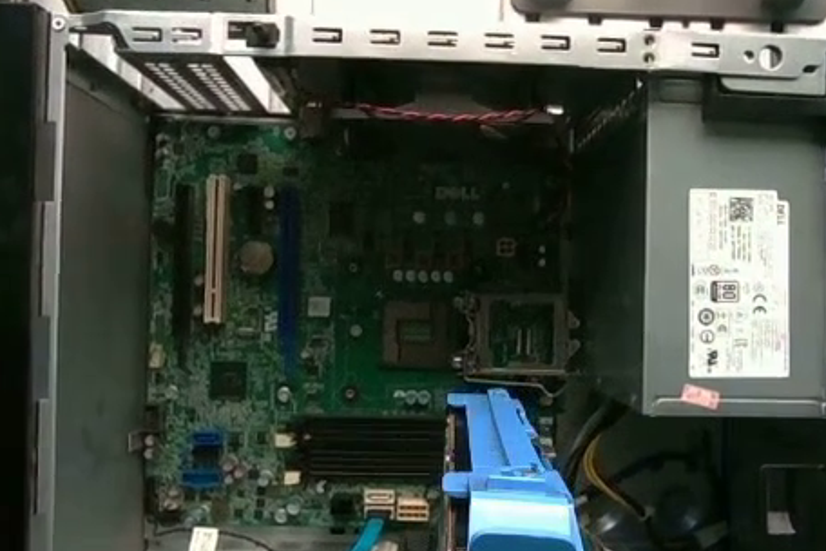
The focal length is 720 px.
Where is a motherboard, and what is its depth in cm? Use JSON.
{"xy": [359, 272], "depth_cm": 43.0}
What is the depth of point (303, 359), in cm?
42.6
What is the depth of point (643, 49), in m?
0.28
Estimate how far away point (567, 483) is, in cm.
42.6
